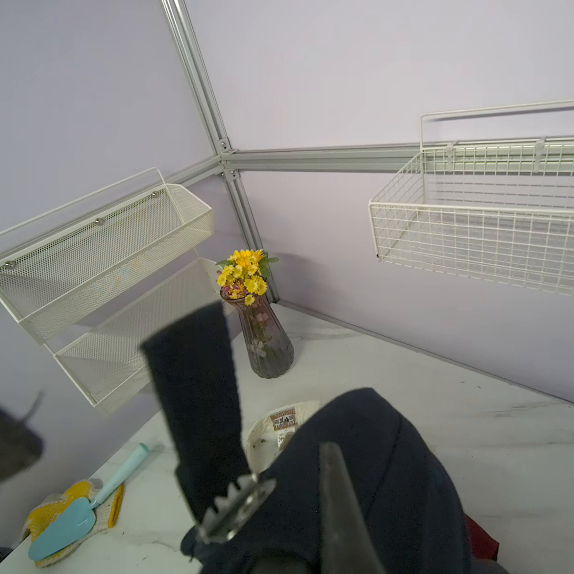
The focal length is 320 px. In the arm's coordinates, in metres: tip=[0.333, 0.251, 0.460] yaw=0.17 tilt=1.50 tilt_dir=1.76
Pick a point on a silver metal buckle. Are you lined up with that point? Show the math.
Silver metal buckle: pixel (241, 504)
Going straight down, the gripper lands: below the image
Error right in the image ≈ -0.015 m
Error up in the image ≈ -0.016 m, ignoring height (the point only appears above the landing spot because of the viewpoint)
Image right, in the arm's axes = (cos(yaw), sin(yaw)) = (cos(0.17), sin(0.17)) = (0.986, 0.169)
Image up, in the arm's axes = (-sin(yaw), cos(yaw)) = (-0.169, 0.986)
Move = error right * image right + error up * image up = -0.015 * (0.986, 0.169) + (-0.016) * (-0.169, 0.986) = (-0.012, -0.018) m
Target = tip + move = (0.333, 0.251) + (-0.012, -0.018) = (0.321, 0.233) m
Length of the move = sqrt((-0.012)^2 + (-0.018)^2) = 0.022 m
Lined up (within 0.02 m)? 0.022 >= 0.02, so no
